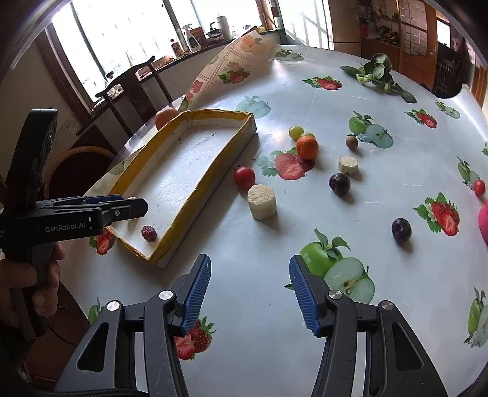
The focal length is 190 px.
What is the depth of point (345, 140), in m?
0.26
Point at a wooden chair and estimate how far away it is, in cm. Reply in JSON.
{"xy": [137, 91], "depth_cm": 87.9}
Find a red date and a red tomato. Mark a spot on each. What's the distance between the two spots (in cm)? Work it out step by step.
Red date: pixel (148, 234), depth ~ 23.4 cm
Red tomato: pixel (244, 177), depth ~ 24.8 cm
Difference in the image plane ~ 15.3 cm
Depth difference = 24.8 - 23.4 = 1.4 cm
Straight-line distance = sqrt(difference in the image plane**2 + depth difference**2) = sqrt(15.3**2 + 1.4**2) = 15.4 cm
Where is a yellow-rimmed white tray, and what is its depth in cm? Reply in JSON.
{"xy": [210, 171], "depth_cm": 24.7}
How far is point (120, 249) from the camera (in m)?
0.27
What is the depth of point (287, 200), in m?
0.24
